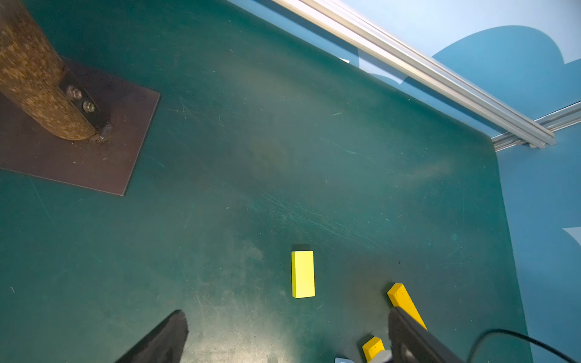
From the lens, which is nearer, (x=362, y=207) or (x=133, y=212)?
(x=133, y=212)

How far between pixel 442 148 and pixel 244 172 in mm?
475

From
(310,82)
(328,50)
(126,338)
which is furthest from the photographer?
(328,50)

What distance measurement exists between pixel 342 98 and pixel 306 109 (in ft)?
0.297

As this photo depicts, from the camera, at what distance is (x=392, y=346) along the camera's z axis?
0.088 meters

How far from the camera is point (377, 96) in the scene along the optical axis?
1.421 ft

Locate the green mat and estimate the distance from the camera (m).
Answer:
[283,126], 0.335 m

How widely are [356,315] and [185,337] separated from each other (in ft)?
0.985

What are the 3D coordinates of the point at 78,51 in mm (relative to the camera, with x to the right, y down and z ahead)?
(-257, -162, 251)

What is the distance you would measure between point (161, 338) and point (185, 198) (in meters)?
0.211

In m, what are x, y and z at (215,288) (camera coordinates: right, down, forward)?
(-0.091, 0.114, 0.255)

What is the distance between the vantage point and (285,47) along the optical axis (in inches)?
14.50

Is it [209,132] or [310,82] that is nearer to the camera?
[209,132]

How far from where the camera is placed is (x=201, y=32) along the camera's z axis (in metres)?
0.315

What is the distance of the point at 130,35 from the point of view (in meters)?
0.277

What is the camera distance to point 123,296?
22.2 cm

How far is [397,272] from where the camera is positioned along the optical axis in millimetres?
363

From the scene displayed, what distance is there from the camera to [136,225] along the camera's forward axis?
23.8cm
